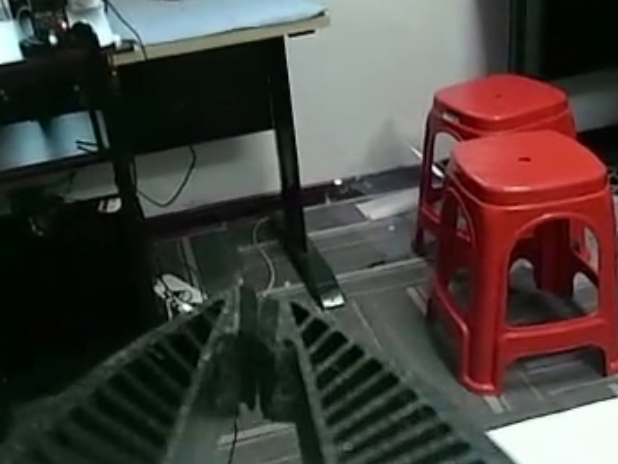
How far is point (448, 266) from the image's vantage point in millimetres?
1832

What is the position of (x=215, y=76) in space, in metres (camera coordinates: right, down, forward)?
(-0.222, -0.371, 1.900)

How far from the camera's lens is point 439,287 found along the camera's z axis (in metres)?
1.795

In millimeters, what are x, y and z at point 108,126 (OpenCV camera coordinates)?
(-314, -166, 1255)

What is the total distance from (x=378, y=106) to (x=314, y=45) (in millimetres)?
279

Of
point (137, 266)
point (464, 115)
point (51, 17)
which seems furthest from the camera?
point (464, 115)

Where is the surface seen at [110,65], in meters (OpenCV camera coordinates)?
(-0.295, -0.248, 1.186)

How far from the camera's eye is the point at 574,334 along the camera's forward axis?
1.665m

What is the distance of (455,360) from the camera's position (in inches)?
68.01

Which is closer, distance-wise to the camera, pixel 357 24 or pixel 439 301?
pixel 439 301

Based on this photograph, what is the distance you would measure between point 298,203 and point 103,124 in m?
0.889

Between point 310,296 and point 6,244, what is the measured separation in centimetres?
73.5

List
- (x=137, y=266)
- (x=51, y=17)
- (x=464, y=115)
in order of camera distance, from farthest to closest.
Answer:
(x=464, y=115) → (x=137, y=266) → (x=51, y=17)

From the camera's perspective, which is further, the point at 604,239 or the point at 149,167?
the point at 149,167

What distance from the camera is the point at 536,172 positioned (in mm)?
1580

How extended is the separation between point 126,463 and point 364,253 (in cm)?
208.4

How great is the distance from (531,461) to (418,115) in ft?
6.386

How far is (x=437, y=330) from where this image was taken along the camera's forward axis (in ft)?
6.010

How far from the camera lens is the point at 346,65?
2.267 metres

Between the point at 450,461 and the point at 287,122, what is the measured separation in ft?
6.247

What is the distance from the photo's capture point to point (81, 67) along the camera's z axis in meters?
1.167

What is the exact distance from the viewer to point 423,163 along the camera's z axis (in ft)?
6.868

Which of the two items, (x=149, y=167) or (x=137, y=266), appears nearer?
(x=137, y=266)
